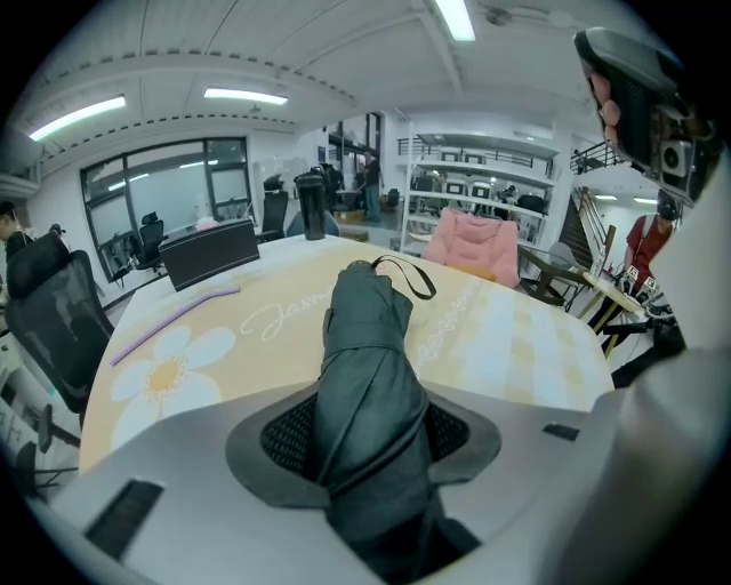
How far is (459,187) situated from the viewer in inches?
78.03

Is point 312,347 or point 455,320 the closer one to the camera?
point 312,347

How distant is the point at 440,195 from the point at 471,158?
0.693 metres

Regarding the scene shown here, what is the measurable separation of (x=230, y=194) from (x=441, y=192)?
4271 mm

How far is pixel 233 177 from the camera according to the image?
287.8 cm

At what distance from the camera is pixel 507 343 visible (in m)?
0.159

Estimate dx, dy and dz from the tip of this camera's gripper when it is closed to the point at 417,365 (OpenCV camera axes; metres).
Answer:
(0.040, 0.009, 0.035)

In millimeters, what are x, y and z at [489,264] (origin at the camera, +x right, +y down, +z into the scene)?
(983, -244, 1175)

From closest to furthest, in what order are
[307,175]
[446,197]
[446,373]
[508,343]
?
[446,373], [508,343], [307,175], [446,197]

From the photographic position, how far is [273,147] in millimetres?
3108

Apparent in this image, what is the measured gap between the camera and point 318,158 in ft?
13.575

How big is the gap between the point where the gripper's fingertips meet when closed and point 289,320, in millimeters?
130

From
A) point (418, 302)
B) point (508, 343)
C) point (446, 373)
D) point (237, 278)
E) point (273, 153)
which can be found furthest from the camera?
point (273, 153)

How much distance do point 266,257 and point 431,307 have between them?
14.97 inches

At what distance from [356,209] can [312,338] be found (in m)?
4.992

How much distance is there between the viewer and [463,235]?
4.270ft

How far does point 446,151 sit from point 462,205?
2.991 feet

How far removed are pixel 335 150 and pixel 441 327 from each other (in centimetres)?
665.2

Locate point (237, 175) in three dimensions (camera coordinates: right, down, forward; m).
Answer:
(-2.868, -2.719, 2.914)

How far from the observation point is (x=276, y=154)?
3.248 meters

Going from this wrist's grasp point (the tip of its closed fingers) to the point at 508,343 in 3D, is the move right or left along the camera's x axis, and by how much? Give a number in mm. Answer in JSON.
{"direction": "right", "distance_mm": 156}

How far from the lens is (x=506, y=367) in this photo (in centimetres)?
13.4

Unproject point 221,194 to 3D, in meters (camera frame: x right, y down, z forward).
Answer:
(-3.112, -2.197, 2.808)

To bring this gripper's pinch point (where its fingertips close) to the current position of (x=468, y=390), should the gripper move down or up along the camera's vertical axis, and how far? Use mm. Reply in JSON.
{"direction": "down", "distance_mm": 25}

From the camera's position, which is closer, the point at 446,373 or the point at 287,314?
the point at 446,373

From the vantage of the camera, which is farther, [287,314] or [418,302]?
[418,302]

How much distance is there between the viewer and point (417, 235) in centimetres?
218.1
